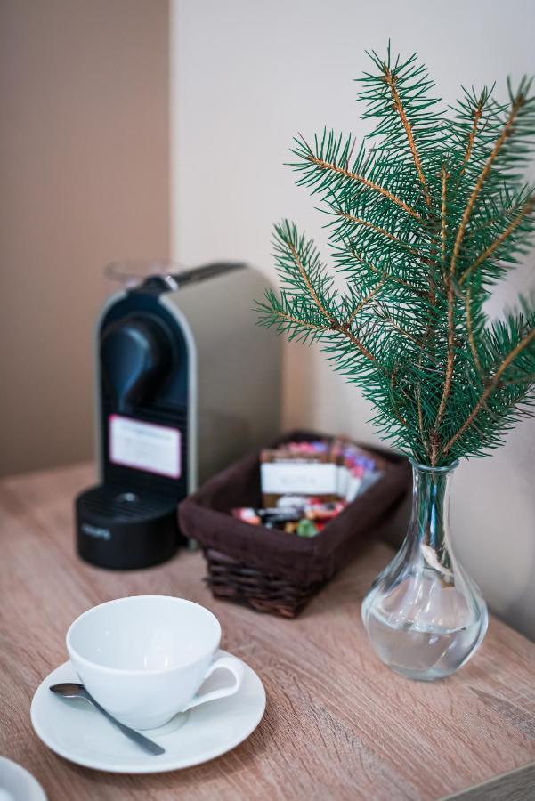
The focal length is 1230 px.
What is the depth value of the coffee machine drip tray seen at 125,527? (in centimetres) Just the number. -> 109.1
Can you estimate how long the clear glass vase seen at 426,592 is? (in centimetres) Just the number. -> 15.9
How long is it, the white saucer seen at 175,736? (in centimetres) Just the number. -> 15.2
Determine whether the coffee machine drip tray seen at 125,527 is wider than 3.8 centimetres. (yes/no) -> yes
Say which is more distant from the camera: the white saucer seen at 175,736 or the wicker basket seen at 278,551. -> wicker basket
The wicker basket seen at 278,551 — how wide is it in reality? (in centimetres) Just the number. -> 16.8
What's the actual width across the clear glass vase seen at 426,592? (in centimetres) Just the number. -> 8.3
